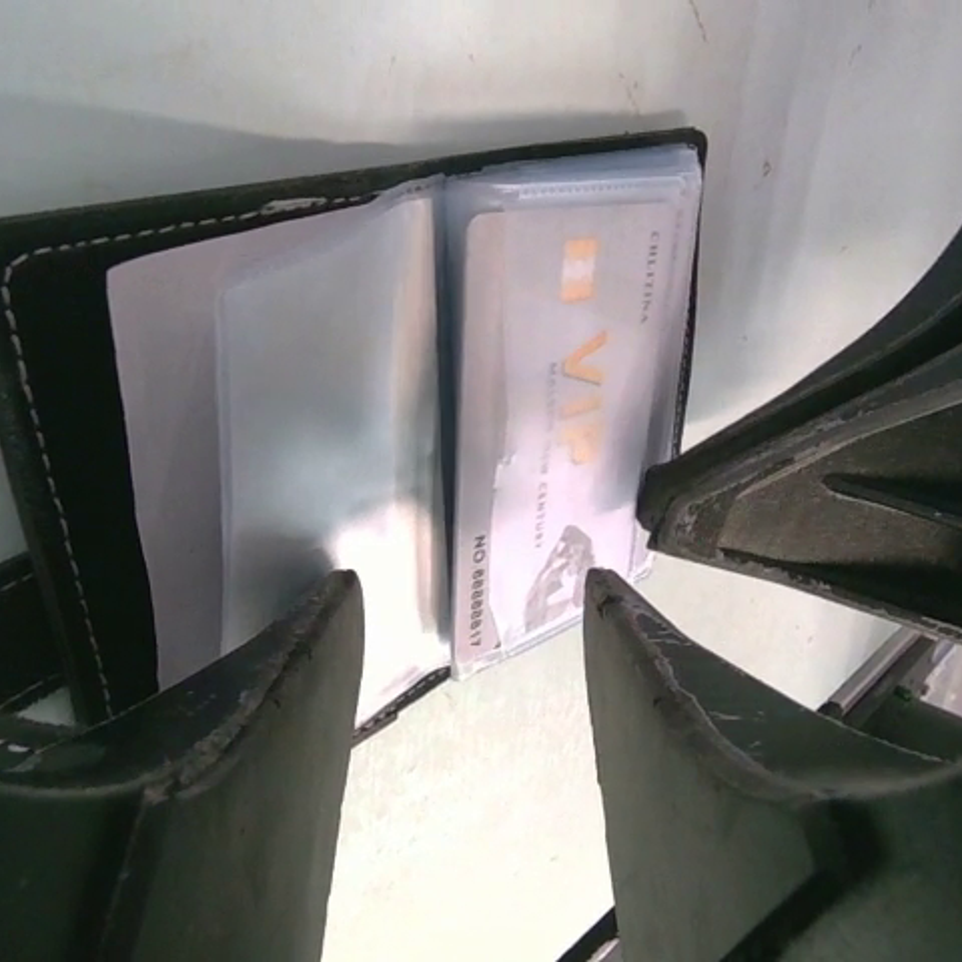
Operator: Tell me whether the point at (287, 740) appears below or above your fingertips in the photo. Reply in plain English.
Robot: In the photo, the point at (287, 740) is below the fingertips.
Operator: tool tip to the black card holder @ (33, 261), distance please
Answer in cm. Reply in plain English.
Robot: The gap between the jaw tips and the black card holder is about 8.4 centimetres.
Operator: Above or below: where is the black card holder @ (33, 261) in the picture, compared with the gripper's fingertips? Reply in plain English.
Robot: In the picture, the black card holder @ (33, 261) is above the gripper's fingertips.
